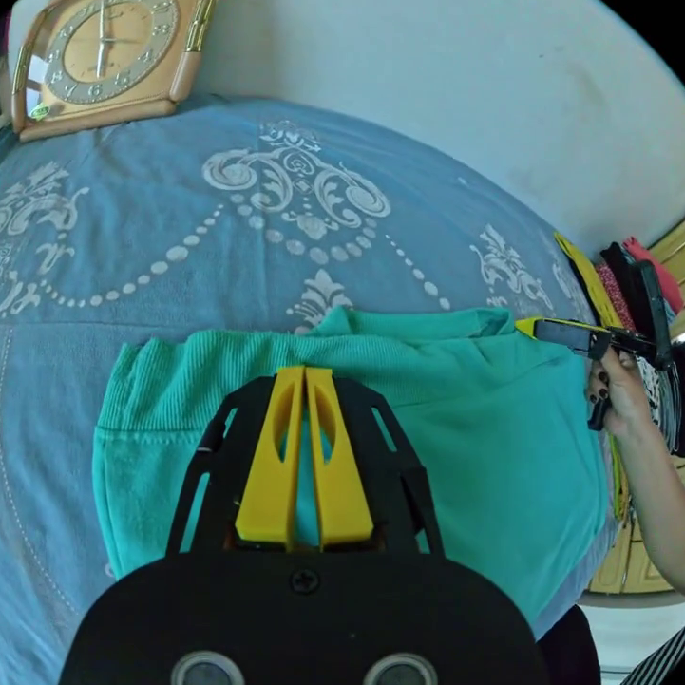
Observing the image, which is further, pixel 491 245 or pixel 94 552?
pixel 491 245

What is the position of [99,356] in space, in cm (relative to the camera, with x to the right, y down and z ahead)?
(-19.0, 0.5, 15.4)

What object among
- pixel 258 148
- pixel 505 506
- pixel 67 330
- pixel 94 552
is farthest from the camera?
pixel 258 148

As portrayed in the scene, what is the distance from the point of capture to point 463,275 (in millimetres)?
383

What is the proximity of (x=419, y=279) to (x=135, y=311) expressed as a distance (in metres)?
0.315

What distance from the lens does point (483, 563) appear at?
19.4 cm

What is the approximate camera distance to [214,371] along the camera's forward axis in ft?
0.547

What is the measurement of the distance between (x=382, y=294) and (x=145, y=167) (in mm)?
355

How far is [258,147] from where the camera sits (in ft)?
1.135

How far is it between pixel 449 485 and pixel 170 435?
238 mm

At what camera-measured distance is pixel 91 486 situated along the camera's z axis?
4.43 inches

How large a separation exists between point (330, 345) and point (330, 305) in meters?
0.057

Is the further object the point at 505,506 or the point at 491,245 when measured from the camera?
the point at 491,245

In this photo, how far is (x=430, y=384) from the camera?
0.812 ft

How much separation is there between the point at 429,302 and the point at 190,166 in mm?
358

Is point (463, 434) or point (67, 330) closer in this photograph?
point (67, 330)

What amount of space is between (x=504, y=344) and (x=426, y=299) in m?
0.120

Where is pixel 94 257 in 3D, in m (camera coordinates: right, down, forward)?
(-0.237, -0.094, 0.184)

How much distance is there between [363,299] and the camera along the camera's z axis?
282 millimetres

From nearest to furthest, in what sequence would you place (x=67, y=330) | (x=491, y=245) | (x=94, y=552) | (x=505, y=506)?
(x=94, y=552)
(x=67, y=330)
(x=505, y=506)
(x=491, y=245)

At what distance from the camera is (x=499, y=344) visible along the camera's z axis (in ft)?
1.038

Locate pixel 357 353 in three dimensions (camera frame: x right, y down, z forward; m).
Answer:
(0.013, 0.009, 0.222)

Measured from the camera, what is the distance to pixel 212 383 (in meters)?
0.164
